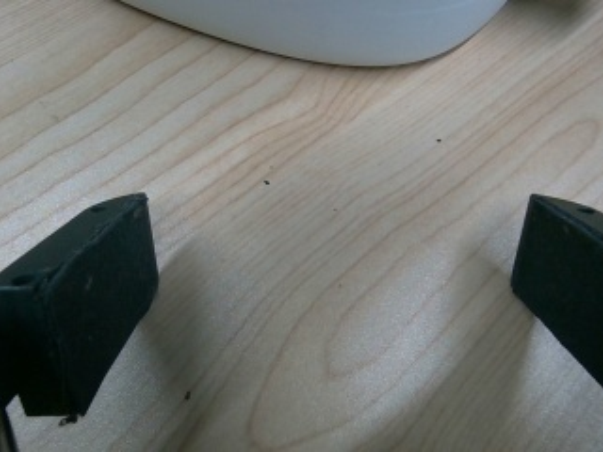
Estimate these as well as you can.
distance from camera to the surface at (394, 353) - 9.3 centimetres
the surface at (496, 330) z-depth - 9.5 centimetres
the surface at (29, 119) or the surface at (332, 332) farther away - The surface at (29, 119)
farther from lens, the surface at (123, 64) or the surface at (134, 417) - The surface at (123, 64)
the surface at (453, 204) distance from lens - 10.9 centimetres
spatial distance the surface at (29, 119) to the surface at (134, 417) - 9.0 centimetres
